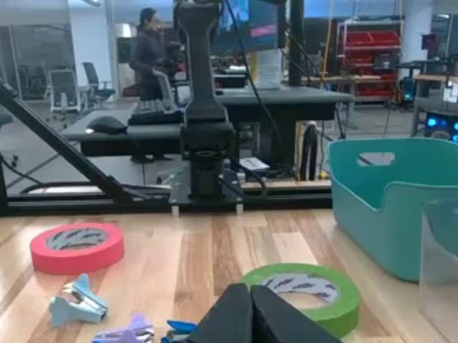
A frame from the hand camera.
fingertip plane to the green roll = 34 centimeters.
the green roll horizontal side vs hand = Right.
